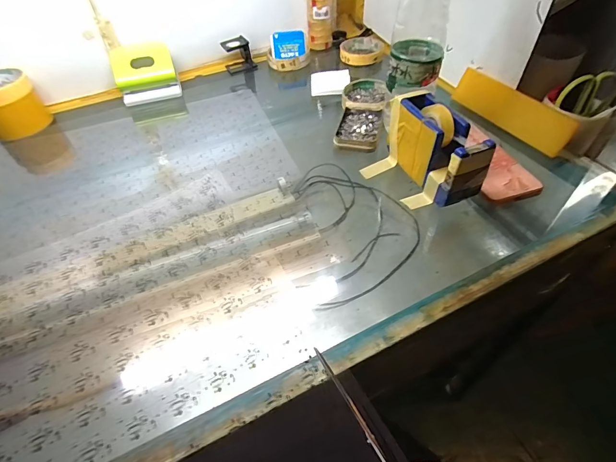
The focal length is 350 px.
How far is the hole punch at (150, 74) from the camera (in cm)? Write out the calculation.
Edge pixels: (114, 80), (175, 68)
True size ≈ 10.8 cm
Size in pixels = √((175 - 114)² + (80 - 68)²) = 62 px
Depth = focal length × true size / size in pixels = 350 × 10.8 / 62 = 61.0 cm
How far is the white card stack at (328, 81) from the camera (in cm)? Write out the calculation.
Edge pixels: (310, 84), (350, 81)
True size ≈ 7.1 cm
Size in pixels = √((350 - 310)² + (84 - 81)²) = 40 px
Depth = focal length × true size / size in pixels = 350 × 7.1 / 40 = 62.1 cm
